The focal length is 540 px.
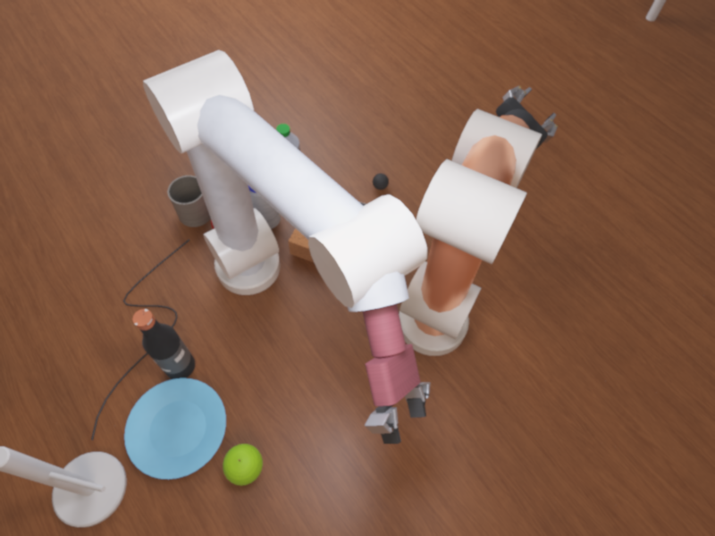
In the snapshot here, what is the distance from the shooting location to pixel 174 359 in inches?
38.16

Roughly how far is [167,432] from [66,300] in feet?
1.240

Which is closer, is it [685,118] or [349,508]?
[349,508]

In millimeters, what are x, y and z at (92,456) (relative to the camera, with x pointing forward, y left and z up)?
(963, 477, -340)

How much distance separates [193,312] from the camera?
3.688ft

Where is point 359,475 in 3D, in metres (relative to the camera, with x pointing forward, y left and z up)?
(0.971, -0.004, -0.377)

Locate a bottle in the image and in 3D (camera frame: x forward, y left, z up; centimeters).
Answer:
(164, 346), at (92.4, 33.3, -13.5)

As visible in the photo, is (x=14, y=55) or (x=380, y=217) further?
(x=14, y=55)

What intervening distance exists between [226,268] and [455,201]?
1.693ft

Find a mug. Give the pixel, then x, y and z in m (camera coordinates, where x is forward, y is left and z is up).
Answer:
(189, 194), at (1.244, 0.392, 0.171)

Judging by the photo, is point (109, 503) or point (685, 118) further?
point (685, 118)

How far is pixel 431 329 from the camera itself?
104.8 centimetres

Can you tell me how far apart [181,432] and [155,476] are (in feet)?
0.280

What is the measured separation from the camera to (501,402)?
1.043 metres

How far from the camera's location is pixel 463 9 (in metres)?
1.652

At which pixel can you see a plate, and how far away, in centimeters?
[175,428], 100.1 centimeters

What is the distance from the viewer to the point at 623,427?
1025mm

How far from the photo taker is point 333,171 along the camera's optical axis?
132.2cm

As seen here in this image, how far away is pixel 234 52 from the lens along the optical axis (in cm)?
153.0

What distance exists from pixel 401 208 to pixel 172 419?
64.2cm
